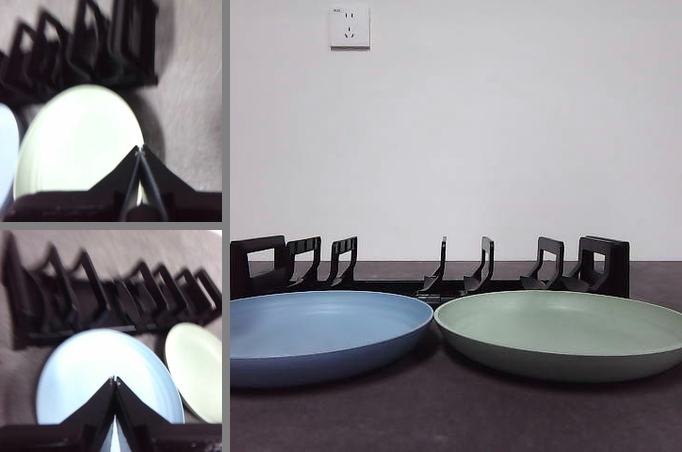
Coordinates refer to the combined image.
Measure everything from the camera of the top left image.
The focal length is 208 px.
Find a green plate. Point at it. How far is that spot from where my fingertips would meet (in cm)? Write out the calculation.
Where the fingertips would meet: at (140, 150), depth ≈ 13.4 cm
Green plate: at (76, 139), depth ≈ 28.1 cm
Ahead = object depth − fingertip depth = 28.1 − 13.4 = 14.7 cm
Right of the fingertips ≈ -8.5 cm
Down from the fingertips ≈ 1.3 cm
Straight-line distance = √(ahead² + right² + down²) = √(14.7² + (-8.5)² + 1.3²) = 17.0 cm
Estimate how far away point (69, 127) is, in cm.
28.8
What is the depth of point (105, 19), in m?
0.30
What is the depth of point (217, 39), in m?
0.23
